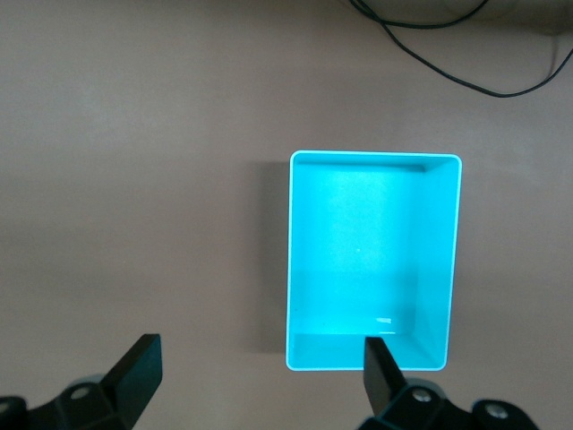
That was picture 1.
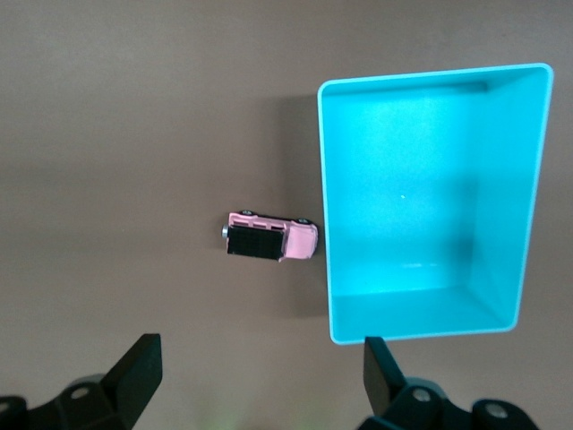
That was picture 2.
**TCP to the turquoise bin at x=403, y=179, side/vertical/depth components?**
right by 6.8 inches / up by 2.9 inches / forward by 12.9 inches

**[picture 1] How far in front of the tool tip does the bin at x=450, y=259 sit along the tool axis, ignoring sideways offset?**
12.7 inches

